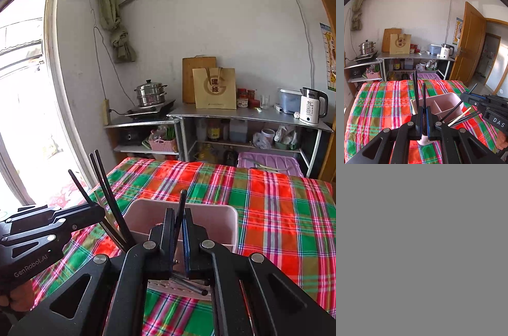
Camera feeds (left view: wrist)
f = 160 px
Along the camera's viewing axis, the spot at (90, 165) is 131.7 cm out.
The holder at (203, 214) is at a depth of 20.6 cm.
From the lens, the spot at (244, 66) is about 103.1 cm away.
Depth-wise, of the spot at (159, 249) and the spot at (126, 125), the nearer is the spot at (159, 249).
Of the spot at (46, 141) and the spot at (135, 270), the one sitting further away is the spot at (46, 141).
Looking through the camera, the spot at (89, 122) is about 121.1 cm away.
